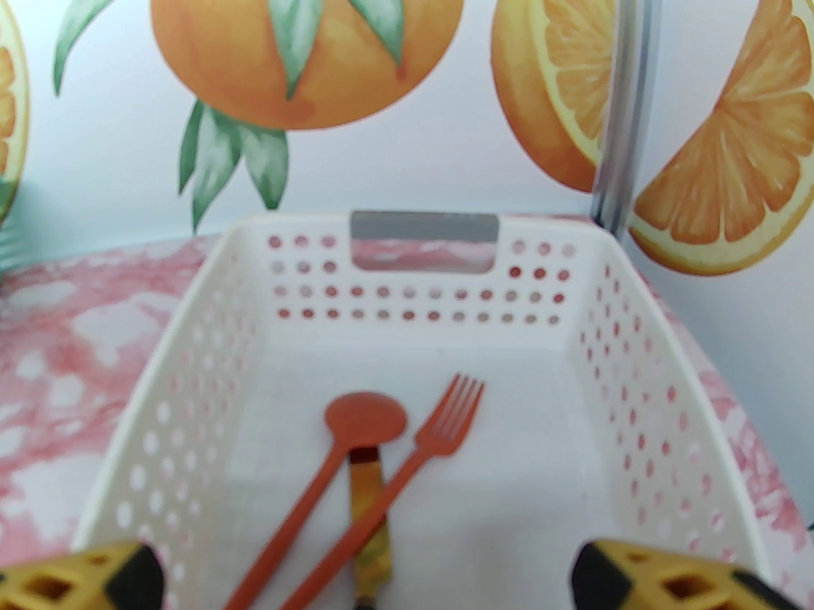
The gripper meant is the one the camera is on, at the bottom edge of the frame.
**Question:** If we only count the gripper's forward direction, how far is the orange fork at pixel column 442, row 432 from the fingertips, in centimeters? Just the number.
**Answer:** 13.2

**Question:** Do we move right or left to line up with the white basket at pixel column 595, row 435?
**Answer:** right

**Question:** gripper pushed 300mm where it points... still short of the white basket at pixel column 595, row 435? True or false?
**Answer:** false

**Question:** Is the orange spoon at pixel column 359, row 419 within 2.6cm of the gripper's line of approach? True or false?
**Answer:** false

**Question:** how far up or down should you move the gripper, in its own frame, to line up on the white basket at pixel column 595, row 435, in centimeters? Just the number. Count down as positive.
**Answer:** 6.2

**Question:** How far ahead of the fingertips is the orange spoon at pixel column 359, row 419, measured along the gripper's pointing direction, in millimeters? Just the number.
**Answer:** 139

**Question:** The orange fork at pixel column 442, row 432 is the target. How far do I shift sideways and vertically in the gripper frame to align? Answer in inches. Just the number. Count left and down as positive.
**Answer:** -1.4, 2.4

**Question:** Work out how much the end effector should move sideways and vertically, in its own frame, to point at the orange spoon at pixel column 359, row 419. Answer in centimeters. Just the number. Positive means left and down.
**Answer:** 0.7, 5.8

